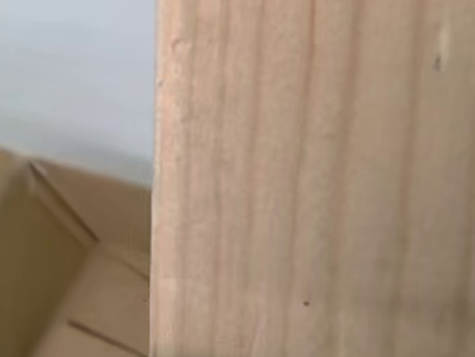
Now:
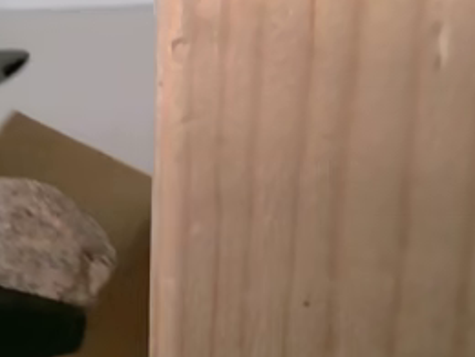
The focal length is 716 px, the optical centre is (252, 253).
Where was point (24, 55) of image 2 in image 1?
out of view
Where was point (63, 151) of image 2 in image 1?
out of view
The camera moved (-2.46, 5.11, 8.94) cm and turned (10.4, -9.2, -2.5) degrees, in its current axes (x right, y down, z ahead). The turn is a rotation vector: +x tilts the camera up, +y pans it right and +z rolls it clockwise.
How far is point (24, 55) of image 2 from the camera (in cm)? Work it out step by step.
Same point in image 1: out of view, so can't triangulate
Estimated depth ≈ 71.7 cm
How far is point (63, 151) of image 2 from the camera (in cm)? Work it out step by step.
Same point in image 1: out of view, so can't triangulate
Estimated depth ≈ 32.0 cm
